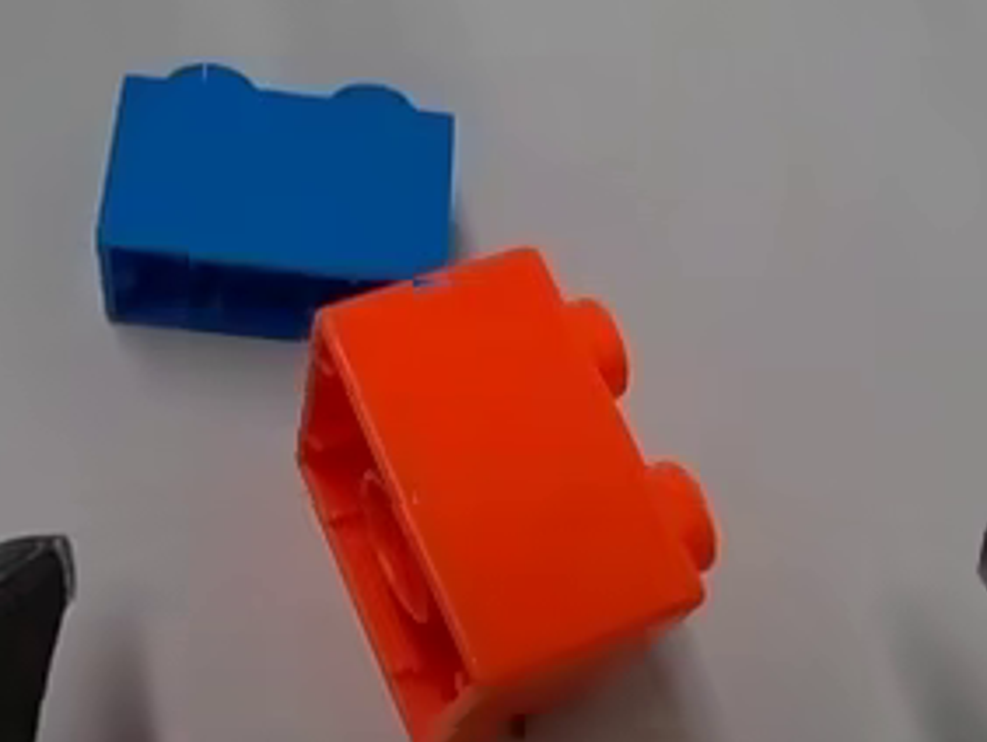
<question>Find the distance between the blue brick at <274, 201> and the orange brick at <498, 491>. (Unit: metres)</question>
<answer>0.041 metres</answer>
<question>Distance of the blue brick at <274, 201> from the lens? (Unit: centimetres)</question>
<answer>12.7 centimetres</answer>
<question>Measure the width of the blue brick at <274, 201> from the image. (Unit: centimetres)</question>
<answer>3.2 centimetres</answer>
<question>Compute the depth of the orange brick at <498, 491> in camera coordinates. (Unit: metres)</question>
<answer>0.102 metres</answer>
